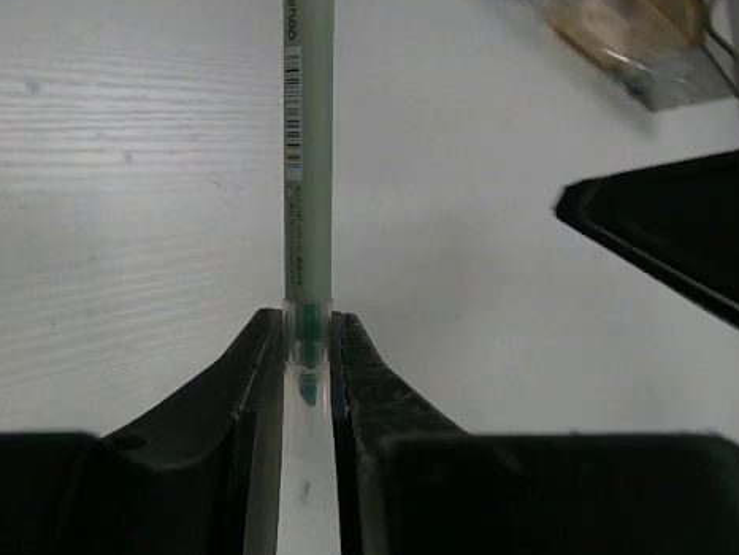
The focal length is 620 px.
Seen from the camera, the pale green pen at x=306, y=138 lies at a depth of 14 cm.
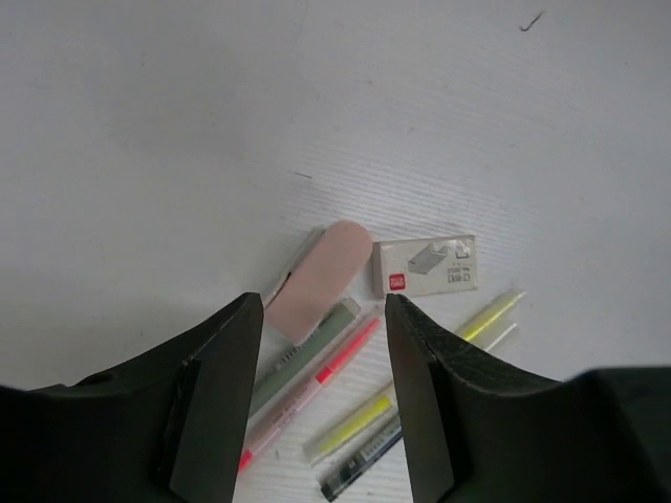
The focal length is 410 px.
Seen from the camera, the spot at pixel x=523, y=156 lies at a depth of 24 cm.
